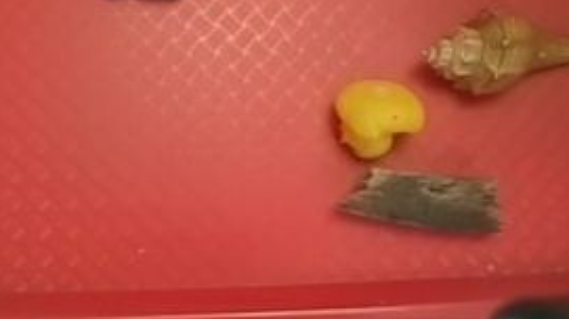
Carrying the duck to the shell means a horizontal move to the right in the frame.
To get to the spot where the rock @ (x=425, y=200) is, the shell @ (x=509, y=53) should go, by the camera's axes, 3.0 centimetres left, 5.7 centimetres down and 0.9 centimetres forward.
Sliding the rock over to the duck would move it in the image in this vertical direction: up.
